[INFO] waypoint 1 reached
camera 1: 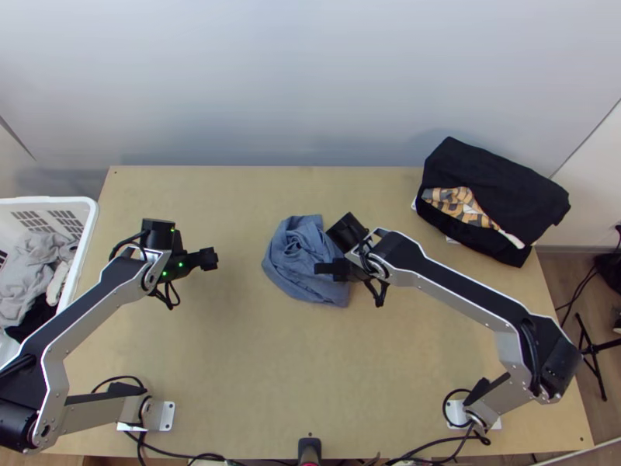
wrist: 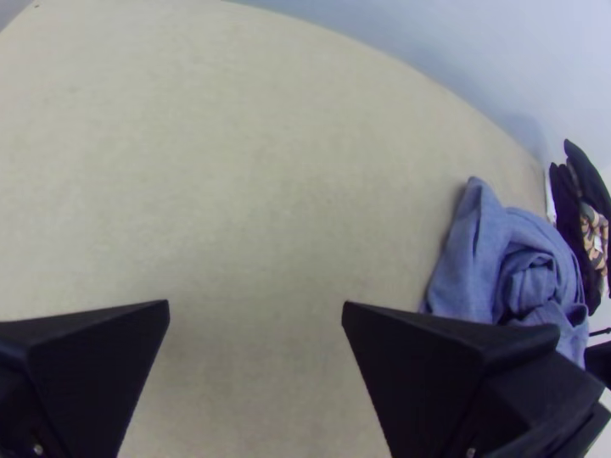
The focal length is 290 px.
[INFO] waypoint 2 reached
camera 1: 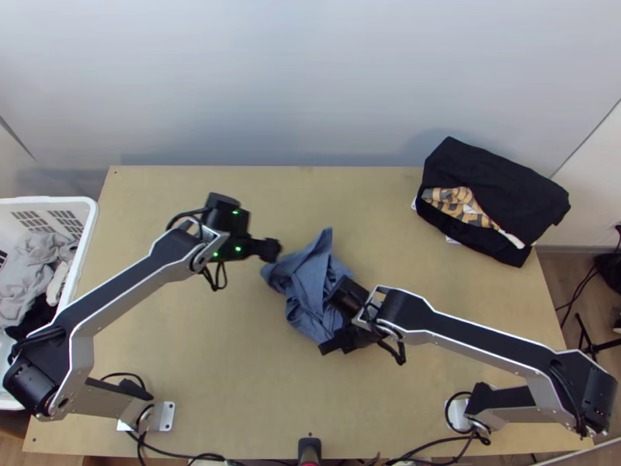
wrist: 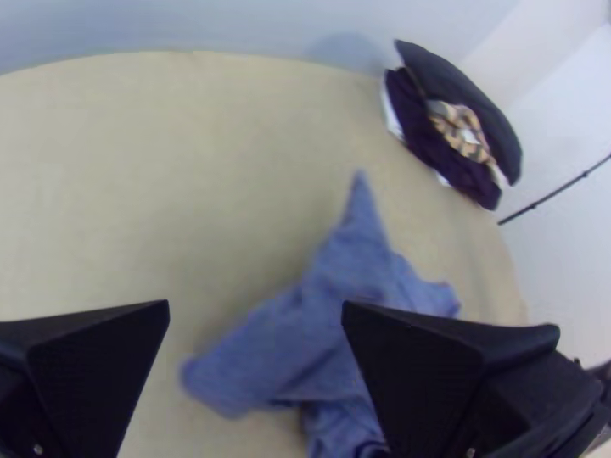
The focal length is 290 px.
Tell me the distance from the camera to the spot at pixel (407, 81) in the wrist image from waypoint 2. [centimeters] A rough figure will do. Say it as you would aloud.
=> forty-five centimetres
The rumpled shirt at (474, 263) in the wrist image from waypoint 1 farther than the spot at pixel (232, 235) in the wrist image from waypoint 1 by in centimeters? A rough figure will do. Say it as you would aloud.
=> five centimetres
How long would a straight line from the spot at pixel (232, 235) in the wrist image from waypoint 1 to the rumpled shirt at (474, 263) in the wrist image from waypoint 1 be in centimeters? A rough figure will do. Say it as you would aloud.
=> twenty centimetres
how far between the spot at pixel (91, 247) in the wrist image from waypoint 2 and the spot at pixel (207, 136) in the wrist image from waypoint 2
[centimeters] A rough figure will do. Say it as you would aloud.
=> sixteen centimetres
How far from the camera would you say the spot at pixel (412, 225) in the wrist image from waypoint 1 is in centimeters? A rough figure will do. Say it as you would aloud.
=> twenty-four centimetres
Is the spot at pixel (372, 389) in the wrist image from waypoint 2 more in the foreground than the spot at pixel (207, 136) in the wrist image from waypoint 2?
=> yes
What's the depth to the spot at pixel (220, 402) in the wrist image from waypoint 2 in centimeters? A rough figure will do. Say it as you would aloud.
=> eighteen centimetres
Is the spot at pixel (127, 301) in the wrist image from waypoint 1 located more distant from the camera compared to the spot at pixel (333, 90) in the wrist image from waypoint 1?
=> no
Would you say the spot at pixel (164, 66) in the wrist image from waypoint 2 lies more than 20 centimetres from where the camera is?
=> yes
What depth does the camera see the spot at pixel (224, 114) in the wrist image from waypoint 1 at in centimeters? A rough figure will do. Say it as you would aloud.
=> twenty-one centimetres
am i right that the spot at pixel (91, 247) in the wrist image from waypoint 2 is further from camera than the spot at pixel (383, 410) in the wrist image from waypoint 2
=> yes
